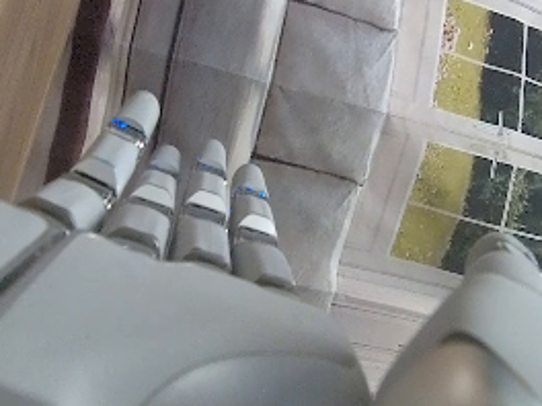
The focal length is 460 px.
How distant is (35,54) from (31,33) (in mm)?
26

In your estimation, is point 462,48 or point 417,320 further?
point 417,320

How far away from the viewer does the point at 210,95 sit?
1.771 feet

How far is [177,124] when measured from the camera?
546 mm

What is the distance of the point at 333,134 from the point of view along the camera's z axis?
0.559 meters

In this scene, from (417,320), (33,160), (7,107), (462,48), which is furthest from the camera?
(417,320)

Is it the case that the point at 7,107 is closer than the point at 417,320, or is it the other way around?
the point at 7,107

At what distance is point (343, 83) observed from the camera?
54.4 cm

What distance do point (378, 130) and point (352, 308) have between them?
0.722ft

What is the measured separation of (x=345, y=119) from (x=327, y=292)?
20.8 cm

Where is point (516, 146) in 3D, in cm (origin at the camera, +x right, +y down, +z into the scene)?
(32.1, -6.9, 58.1)

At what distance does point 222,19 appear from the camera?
20.84 inches

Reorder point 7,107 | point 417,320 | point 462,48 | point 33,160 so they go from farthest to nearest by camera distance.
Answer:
point 417,320 > point 462,48 > point 33,160 > point 7,107

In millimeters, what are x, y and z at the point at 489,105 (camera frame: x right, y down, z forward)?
(286, -119, 577)

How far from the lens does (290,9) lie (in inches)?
21.06

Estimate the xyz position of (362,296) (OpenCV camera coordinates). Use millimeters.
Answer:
(122, 113, 613)

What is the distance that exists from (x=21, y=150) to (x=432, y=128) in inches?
18.69

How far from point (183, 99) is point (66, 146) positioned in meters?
0.142

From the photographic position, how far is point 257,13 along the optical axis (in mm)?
529

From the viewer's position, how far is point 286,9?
534mm

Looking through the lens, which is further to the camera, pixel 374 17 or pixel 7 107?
pixel 374 17

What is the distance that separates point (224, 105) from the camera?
0.542 meters

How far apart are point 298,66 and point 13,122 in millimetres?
309
